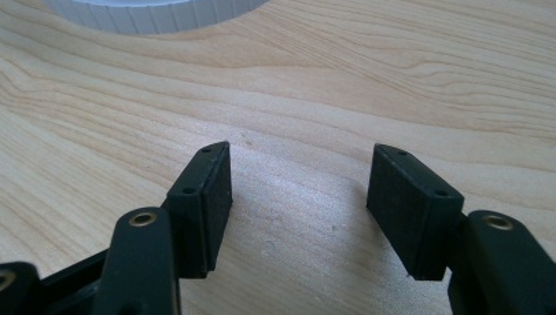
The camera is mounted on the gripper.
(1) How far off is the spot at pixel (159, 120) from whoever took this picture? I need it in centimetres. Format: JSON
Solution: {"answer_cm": 12.5}
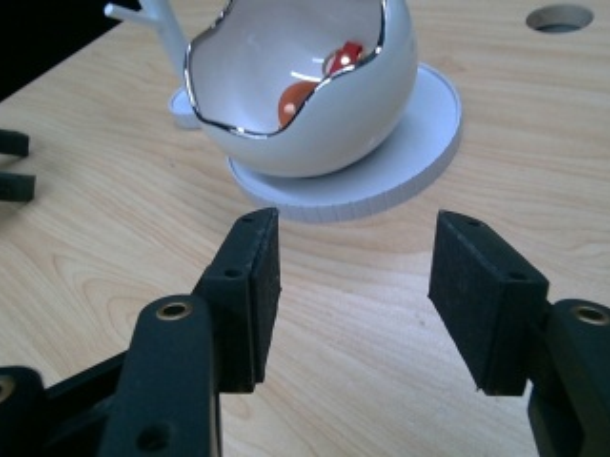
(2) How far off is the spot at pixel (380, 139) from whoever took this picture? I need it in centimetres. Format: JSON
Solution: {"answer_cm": 23.2}
